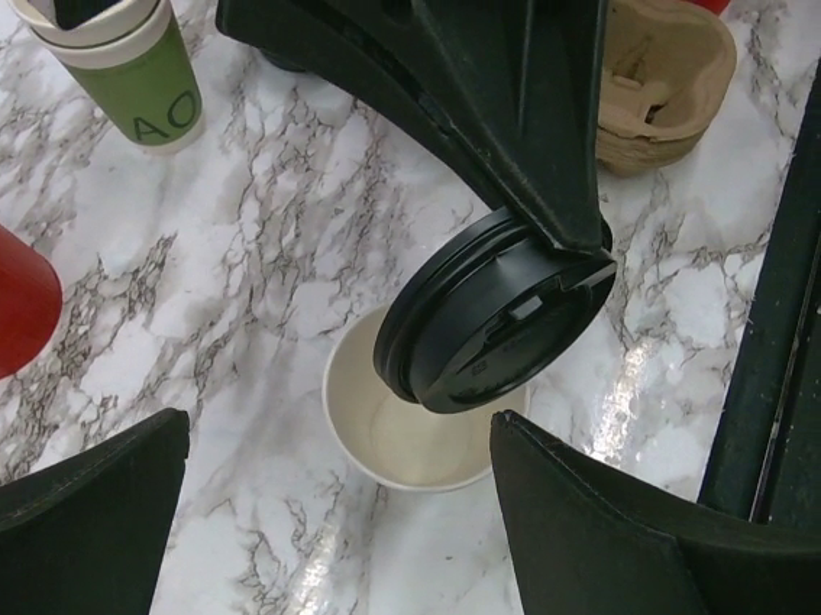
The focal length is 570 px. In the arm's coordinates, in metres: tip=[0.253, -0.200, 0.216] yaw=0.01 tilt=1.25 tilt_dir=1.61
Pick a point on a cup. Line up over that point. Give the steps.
Cup: at (413, 449)
Spot straight below the gripper: (385, 509)
Gap right in the picture ≈ 0.018 m
Gap up in the picture ≈ 0.035 m
Picture right, in the arm's axes = (cos(yaw), sin(yaw)) = (cos(0.01), sin(0.01)) = (1.000, 0.010)
Picture up, in the arm's axes = (-sin(yaw), cos(yaw)) = (-0.010, 1.000)
Move = gap right × picture right + gap up × picture up = 0.018 × (1.000, 0.010) + 0.035 × (-0.010, 1.000) = (0.018, 0.035) m
Target = tip + move = (0.253, -0.200) + (0.018, 0.035) = (0.271, -0.165) m
Length of the move = √(0.018² + 0.035²) = 0.039 m
Lined up before the move (within 0.02 m)? 0.039 ≥ 0.02, so no
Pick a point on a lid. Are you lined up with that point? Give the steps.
Lid: at (494, 307)
Spot straight below the gripper: (385, 509)
Gap right in the picture ≈ 0.044 m
Gap up in the picture ≈ 0.032 m
Picture right, in the arm's axes = (cos(yaw), sin(yaw)) = (cos(0.01), sin(0.01)) = (1.000, 0.010)
Picture up, in the arm's axes = (-sin(yaw), cos(yaw)) = (-0.010, 1.000)
Move = gap right × picture right + gap up × picture up = 0.044 × (1.000, 0.010) + 0.032 × (-0.010, 1.000) = (0.044, 0.032) m
Target = tip + move = (0.253, -0.200) + (0.044, 0.032) = (0.297, -0.168) m
Length of the move = √(0.044² + 0.032²) = 0.054 m
Lined up (within 0.02 m)? 0.054 ≥ 0.02, so no
